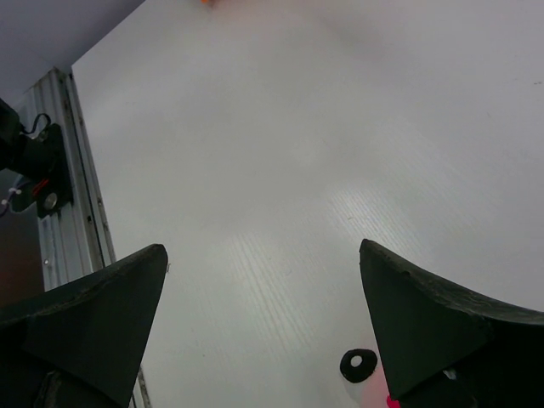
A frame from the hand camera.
**How far is pixel (118, 113) from where the picture was taken? (in cm) Format: JSON**
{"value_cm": 57.8}

**How far is pixel (320, 128) from where the picture was taken? (in cm) Format: JSON**
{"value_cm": 39.6}

**How far is pixel (212, 156) from where the picture was taken? (in cm) Format: JSON**
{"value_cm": 45.1}

**How far is pixel (496, 77) from where the picture was taken? (in cm) Format: JSON**
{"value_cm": 33.2}

**How far is pixel (65, 241) from where the picture was taken? (in cm) Format: JSON**
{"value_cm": 50.8}

**How far is pixel (131, 304) from where the picture was taken? (in cm) Format: JSON**
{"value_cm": 11.2}

**Estimate how far from the lens pixel (482, 32) is. (in cm) Format: JSON**
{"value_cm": 35.7}

